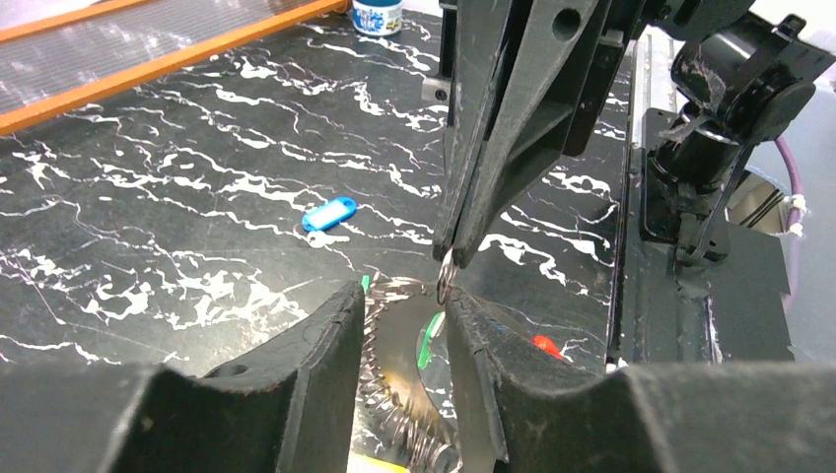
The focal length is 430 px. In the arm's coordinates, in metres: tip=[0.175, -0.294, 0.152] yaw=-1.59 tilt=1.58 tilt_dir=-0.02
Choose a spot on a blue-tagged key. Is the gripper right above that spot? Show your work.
Blue-tagged key: at (329, 214)
Going straight down, the gripper lands at: (390, 418)
Error right in the picture: about -0.054 m
Error up in the picture: about 0.160 m
Picture right, in the arm's axes = (cos(yaw), sin(yaw)) = (cos(-1.59), sin(-1.59)) = (-0.019, -1.000)
Picture up, in the arm's axes = (-sin(yaw), cos(yaw)) = (1.000, -0.019)
Move = error right * picture right + error up * picture up = -0.054 * (-0.019, -1.000) + 0.160 * (1.000, -0.019) = (0.161, 0.051) m
Goal = tip + move = (0.175, -0.294) + (0.161, 0.051) = (0.336, -0.243) m
Distance to move = sqrt(0.161^2 + 0.051^2) = 0.169 m
Lined up (within 0.02 m)? 0.169 >= 0.02, so no
